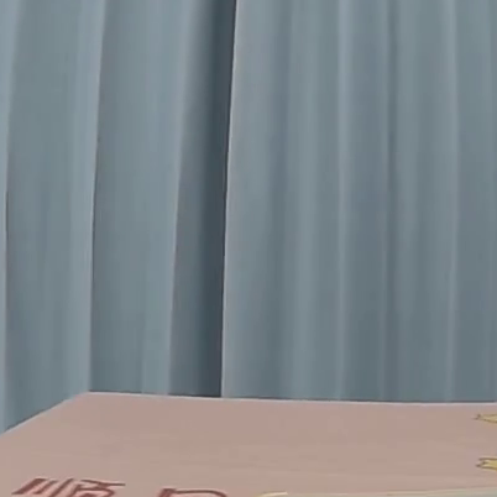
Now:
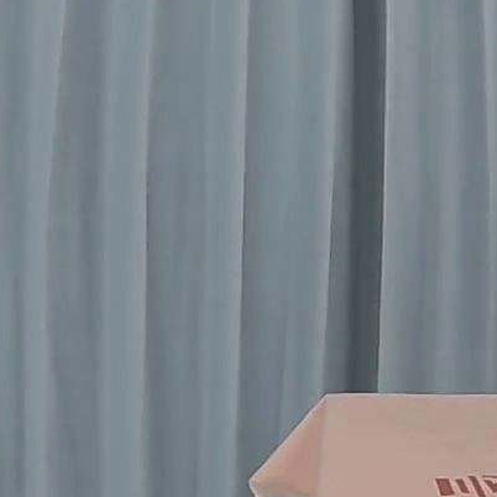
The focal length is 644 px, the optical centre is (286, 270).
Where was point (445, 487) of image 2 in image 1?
[28, 489]
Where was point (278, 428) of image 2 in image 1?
hidden
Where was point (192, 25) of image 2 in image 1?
[56, 27]
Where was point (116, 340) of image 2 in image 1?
out of view
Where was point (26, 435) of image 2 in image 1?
out of view
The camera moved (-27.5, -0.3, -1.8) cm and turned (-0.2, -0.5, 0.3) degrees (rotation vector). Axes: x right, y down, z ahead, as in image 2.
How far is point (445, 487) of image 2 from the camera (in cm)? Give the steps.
In image 1: (28, 489)
Lens distortion: too large to triangulate
Depth ≈ 42.3 cm
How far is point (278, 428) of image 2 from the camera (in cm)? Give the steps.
In image 1: hidden, so can't triangulate
Depth ≈ 123.0 cm
